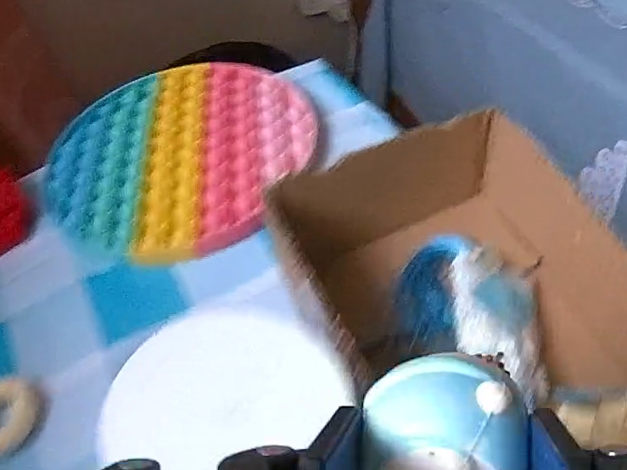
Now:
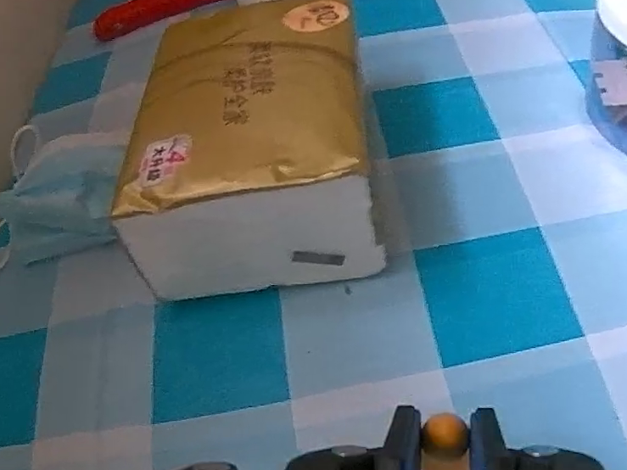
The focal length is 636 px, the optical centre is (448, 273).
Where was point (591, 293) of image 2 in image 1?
out of view
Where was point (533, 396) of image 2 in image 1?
out of view
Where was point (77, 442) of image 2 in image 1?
out of view
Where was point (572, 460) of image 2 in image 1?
on the gripper
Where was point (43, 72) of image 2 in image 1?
out of view
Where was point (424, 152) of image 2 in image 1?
out of view
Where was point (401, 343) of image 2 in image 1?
out of view
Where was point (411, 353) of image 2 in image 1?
out of view
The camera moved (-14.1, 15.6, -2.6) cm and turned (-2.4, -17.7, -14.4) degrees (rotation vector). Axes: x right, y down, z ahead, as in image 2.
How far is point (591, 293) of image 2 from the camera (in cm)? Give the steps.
Match in image 1: out of view, so can't triangulate
Depth ≈ 24.8 cm
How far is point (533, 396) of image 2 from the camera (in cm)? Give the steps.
Match in image 1: out of view, so can't triangulate
Depth ≈ 22.1 cm
